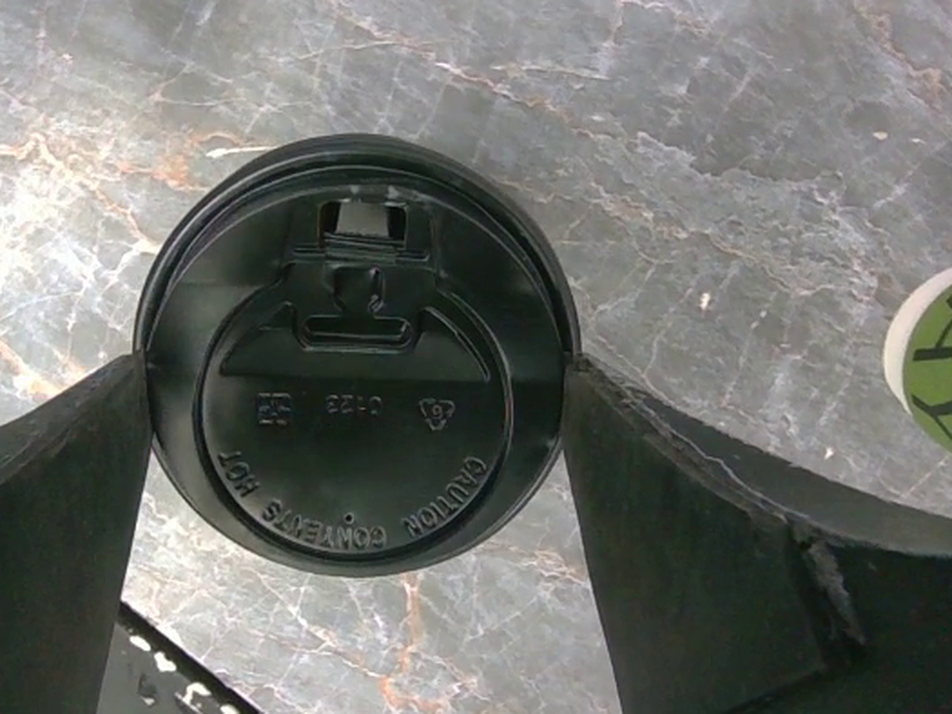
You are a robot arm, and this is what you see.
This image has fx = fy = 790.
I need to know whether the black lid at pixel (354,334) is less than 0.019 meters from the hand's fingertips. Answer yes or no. Yes.
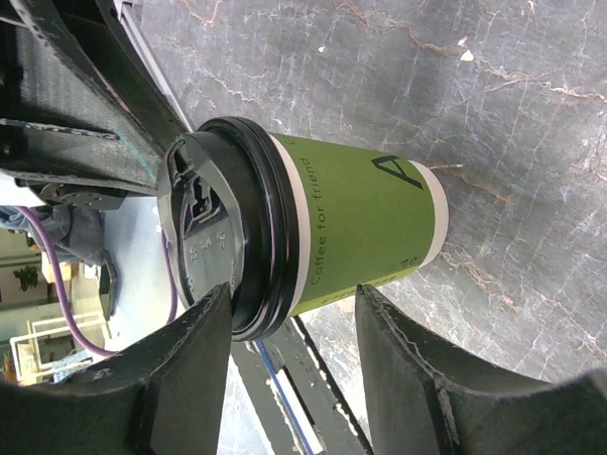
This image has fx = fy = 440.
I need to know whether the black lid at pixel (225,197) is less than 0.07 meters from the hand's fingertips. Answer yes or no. Yes.
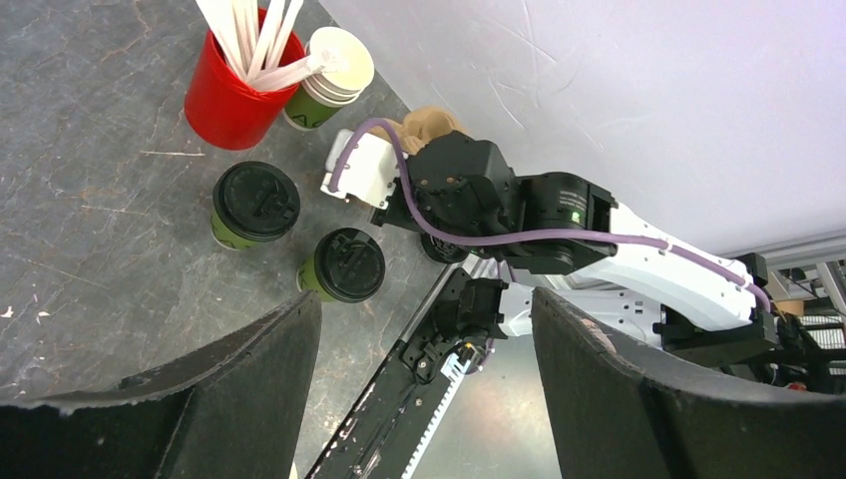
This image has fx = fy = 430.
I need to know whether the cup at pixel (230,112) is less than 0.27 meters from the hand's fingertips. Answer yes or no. No.
